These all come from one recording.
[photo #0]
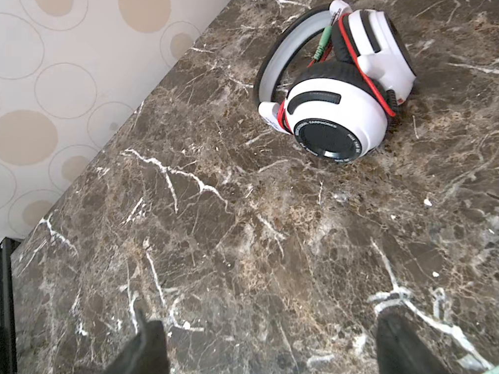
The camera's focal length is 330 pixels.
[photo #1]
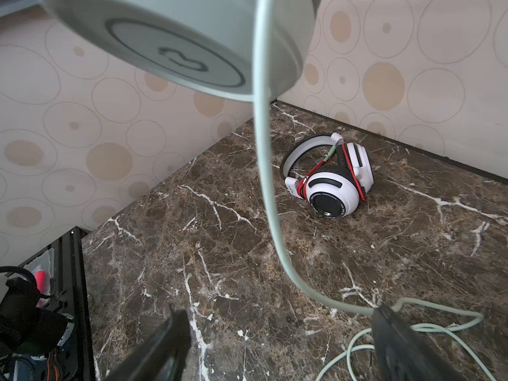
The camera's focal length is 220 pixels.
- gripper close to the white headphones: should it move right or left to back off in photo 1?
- Left
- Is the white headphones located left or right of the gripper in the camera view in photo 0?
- Right
